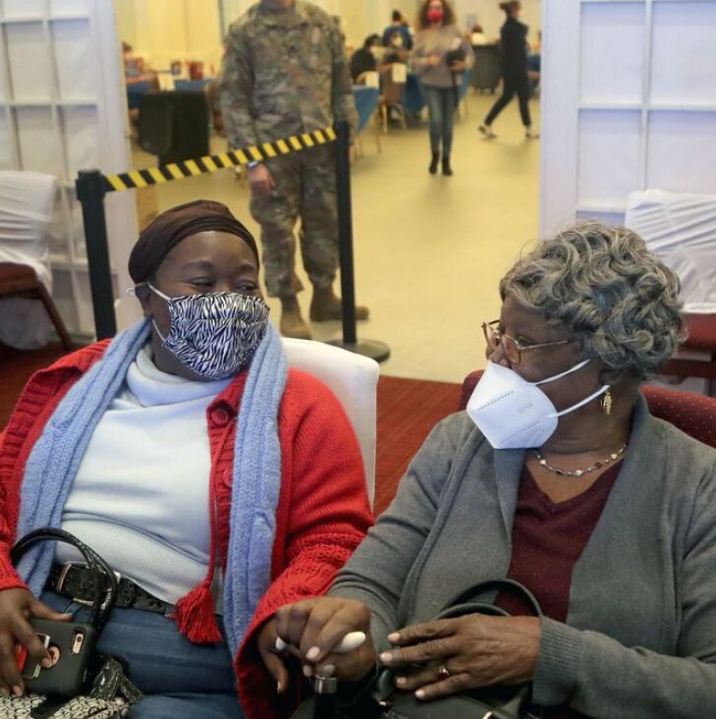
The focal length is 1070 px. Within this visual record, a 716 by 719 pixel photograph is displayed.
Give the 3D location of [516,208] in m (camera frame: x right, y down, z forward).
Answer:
(1.16, -1.11, 7.87)

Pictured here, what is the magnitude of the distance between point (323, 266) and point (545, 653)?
400cm

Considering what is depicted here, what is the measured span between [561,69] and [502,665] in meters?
3.00

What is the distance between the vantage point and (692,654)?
1391 mm

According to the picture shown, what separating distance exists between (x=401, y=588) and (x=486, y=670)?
0.92ft

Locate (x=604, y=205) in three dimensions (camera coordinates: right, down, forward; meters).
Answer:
(0.93, -0.58, 4.01)

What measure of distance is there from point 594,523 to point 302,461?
0.50 meters

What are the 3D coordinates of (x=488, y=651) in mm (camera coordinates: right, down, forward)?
(168, 376, 1374)

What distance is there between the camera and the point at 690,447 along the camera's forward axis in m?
1.54

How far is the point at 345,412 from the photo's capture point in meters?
1.98

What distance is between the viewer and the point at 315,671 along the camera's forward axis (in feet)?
4.37

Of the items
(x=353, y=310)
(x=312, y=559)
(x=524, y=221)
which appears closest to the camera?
(x=312, y=559)

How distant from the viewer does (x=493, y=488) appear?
1.62 m

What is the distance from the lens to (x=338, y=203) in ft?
15.6

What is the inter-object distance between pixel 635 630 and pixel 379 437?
8.12 feet

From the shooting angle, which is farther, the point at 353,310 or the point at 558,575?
the point at 353,310

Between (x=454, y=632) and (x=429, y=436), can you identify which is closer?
(x=454, y=632)

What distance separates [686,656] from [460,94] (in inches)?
402

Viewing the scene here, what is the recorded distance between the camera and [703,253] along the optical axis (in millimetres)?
3707

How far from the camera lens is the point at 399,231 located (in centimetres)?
738

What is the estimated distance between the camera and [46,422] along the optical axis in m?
1.90

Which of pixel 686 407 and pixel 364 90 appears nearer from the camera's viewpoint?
pixel 686 407

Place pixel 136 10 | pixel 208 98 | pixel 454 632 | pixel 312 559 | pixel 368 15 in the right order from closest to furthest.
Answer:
pixel 454 632
pixel 312 559
pixel 208 98
pixel 136 10
pixel 368 15
